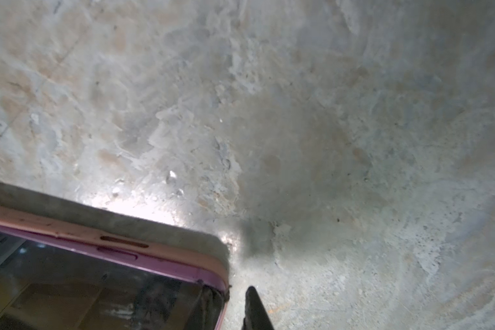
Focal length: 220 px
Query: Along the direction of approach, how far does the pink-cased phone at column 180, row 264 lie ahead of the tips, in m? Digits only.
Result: 0.009
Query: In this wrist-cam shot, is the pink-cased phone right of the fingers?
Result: no
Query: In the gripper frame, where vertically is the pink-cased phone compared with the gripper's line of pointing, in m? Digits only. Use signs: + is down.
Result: -0.010
